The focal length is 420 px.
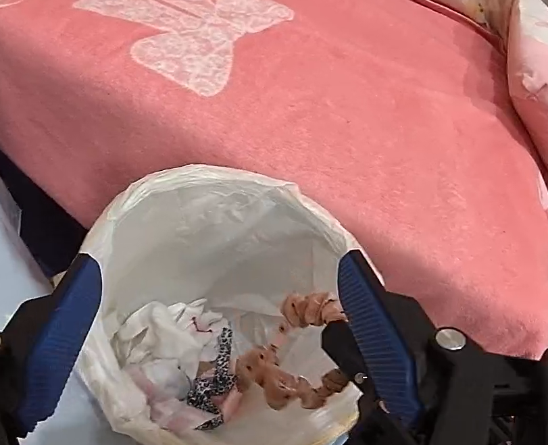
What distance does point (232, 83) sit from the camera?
15.88 inches

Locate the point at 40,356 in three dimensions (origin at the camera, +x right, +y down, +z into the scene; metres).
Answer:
(-0.050, 0.032, 0.079)

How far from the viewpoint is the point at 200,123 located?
0.363 m

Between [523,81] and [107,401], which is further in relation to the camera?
[523,81]

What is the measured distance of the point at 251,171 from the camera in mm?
369

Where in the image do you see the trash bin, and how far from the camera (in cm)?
[143,194], 31.9 cm

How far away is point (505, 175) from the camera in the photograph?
49.5 cm

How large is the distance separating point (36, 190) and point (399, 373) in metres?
0.565

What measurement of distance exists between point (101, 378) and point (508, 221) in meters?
0.449

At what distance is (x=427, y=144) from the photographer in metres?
0.465

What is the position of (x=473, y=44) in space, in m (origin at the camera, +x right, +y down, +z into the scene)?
(0.424, -0.344, 0.732)

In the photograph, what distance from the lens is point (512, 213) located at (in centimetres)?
45.5

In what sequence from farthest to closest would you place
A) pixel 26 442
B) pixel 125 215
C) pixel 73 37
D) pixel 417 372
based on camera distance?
1. pixel 73 37
2. pixel 125 215
3. pixel 26 442
4. pixel 417 372

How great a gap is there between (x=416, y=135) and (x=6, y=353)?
0.473 metres

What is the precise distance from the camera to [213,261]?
0.451 m

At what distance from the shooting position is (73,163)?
17.18 inches

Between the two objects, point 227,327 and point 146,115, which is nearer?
point 146,115

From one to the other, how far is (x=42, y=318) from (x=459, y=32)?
0.891m
